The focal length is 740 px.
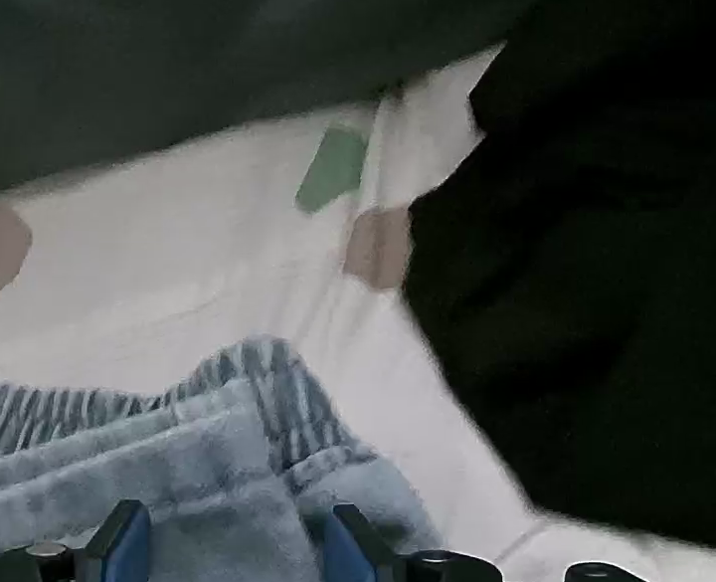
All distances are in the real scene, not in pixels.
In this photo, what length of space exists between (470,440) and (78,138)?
0.805 feet

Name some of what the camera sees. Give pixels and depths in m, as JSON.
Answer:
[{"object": "black garment", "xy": [708, 317], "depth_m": 0.240}]

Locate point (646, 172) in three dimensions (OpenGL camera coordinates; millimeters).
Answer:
(112, 46, -269)

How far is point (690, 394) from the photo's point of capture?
0.779 ft

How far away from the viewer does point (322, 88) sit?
1.180ft

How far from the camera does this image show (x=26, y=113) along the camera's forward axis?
0.339m

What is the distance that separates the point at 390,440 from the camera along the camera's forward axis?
0.889 feet

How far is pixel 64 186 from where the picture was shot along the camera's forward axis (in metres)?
0.368

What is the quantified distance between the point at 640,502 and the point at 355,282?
14.7 cm

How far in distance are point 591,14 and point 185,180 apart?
8.17 inches

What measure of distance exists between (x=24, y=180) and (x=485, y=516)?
295 millimetres

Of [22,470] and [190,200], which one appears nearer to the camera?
[22,470]

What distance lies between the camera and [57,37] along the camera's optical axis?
0.313 meters

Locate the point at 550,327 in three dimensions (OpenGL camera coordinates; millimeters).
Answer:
(71, -13, -268)

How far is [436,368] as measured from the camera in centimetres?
28.6

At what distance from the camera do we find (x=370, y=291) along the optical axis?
0.309 m

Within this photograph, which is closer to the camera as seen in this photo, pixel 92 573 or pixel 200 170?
pixel 92 573

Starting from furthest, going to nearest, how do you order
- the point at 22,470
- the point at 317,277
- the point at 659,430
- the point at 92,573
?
the point at 317,277
the point at 659,430
the point at 22,470
the point at 92,573
